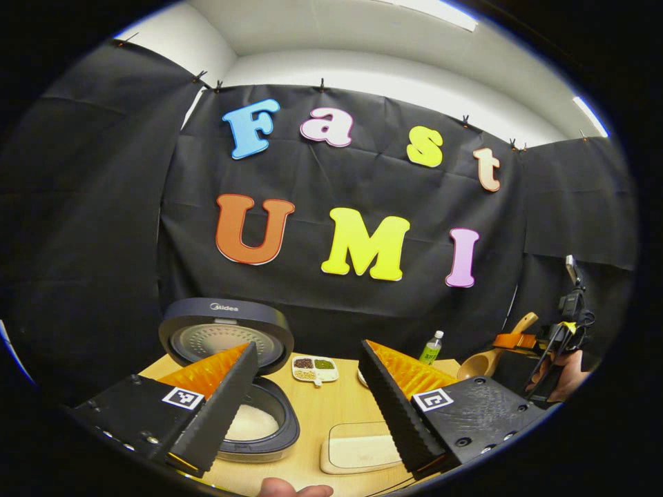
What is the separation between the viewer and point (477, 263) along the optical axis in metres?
0.812

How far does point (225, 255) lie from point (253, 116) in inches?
28.52

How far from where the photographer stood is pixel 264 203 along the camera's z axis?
0.818 metres

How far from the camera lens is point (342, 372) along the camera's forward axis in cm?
61.5

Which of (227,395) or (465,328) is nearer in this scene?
(227,395)

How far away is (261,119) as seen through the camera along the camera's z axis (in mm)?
785

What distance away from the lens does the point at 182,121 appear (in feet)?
2.158

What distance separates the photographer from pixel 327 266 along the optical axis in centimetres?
84.3

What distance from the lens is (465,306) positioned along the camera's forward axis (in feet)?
2.614

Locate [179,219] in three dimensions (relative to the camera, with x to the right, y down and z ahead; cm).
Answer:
(-61.9, -13.7, 74.4)

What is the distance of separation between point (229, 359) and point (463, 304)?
95.9 centimetres

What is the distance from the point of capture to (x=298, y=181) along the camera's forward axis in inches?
32.53

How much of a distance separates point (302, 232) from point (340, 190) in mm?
241

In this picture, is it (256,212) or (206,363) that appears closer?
(206,363)

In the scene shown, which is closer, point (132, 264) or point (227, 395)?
point (227, 395)

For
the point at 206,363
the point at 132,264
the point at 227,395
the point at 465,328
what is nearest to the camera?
the point at 227,395

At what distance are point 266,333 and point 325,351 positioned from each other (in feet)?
2.070

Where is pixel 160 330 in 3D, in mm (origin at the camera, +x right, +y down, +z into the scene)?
(-240, 133, 222)

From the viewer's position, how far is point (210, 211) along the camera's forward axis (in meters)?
0.790

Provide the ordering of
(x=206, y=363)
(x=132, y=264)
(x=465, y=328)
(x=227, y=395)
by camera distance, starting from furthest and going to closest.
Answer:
(x=465, y=328) → (x=132, y=264) → (x=206, y=363) → (x=227, y=395)

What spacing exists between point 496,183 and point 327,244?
893 mm

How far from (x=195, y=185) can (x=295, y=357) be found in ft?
2.800

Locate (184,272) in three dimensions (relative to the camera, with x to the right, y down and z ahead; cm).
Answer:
(-61.6, 11.3, 77.1)
